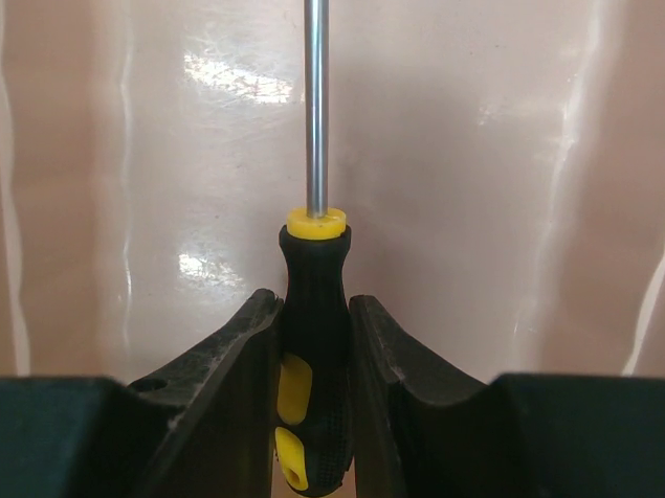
<question>Distance from camera: which is greater, the spot at [517, 109] or the spot at [226, 370]?</question>
<answer>the spot at [517, 109]</answer>
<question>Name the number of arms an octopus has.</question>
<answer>Eight arms</answer>
<question>i need the depth for the spot at [34, 370]
Use cm.</question>
<answer>approximately 17.0 centimetres</answer>
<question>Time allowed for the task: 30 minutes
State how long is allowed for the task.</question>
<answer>The time allowed for the task is 30 minutes.</answer>
<question>Depth estimate for the small thin-metal screwdriver at pixel [314, 271], please. Use cm.</question>
<answer>approximately 12.1 centimetres</answer>
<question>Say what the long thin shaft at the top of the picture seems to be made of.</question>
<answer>Shiny metal</answer>
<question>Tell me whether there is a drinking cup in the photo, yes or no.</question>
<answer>No, there is no drinking cup in view.</answer>
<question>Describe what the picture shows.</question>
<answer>A screwdriver with a black and yellow handle is held between two dark gripper fingers above a shiny, pinkish-brown surface.</answer>
